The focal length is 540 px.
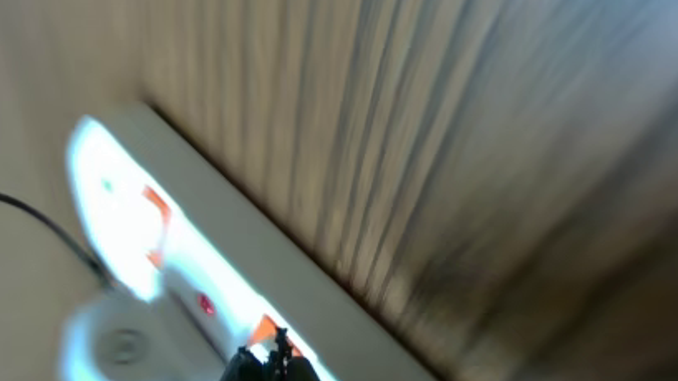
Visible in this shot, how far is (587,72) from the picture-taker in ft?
0.236

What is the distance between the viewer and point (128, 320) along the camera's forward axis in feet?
0.434

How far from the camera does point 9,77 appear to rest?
0.315 m

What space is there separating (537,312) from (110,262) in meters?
0.145

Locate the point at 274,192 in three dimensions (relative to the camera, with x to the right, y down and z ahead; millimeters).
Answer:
(-17, 1, 138)

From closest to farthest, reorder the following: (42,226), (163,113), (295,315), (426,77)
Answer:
(426,77) → (295,315) → (163,113) → (42,226)

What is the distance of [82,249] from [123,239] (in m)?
0.225

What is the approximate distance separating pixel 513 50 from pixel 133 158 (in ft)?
0.366

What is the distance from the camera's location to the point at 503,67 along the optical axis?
8.0cm

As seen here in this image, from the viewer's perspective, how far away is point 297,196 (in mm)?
131

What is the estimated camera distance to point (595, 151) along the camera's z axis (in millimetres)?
75

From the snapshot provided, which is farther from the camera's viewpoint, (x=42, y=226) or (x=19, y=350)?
(x=19, y=350)

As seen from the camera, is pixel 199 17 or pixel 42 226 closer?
pixel 199 17

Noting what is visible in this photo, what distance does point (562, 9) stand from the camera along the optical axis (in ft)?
0.232

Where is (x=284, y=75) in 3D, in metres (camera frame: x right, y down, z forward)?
(-0.012, -0.025, 0.116)

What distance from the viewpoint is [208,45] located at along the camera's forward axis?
0.133 m

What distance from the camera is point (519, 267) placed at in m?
0.092

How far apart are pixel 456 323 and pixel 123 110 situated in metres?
0.121

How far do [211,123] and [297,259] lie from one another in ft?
0.152

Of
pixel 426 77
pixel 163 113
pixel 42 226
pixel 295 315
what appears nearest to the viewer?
pixel 426 77

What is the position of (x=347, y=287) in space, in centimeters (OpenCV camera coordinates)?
(0.2, 2.4, 13.2)

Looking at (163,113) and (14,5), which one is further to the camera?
(14,5)

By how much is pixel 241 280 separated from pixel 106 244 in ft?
0.260
